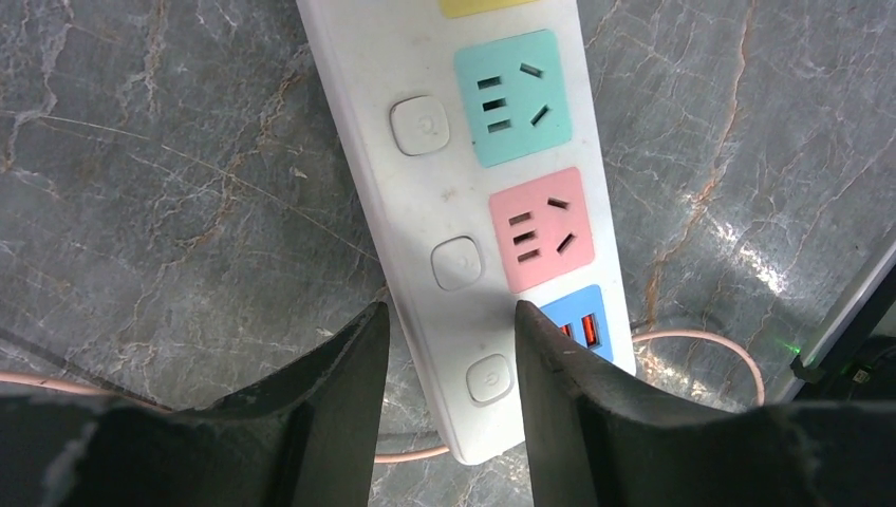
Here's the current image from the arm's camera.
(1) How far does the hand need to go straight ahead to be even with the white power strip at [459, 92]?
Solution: 3 cm
